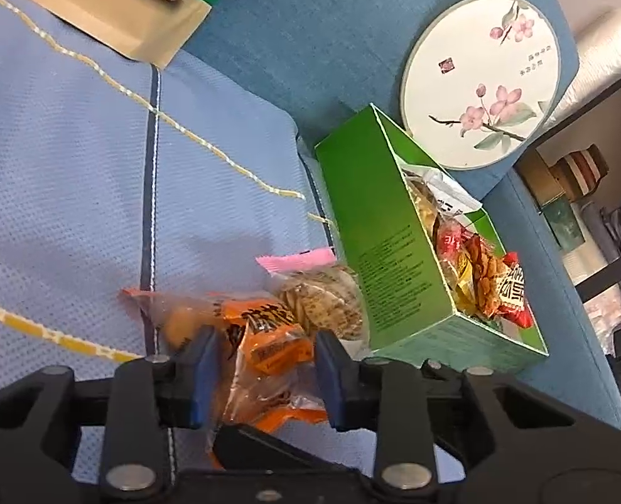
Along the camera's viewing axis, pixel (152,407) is 3.1in out.
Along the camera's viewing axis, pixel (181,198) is 9.2in out.
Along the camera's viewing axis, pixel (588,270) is 31.7in out.
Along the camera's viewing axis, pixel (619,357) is 38.0in out.
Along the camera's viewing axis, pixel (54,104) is 7.2in out.
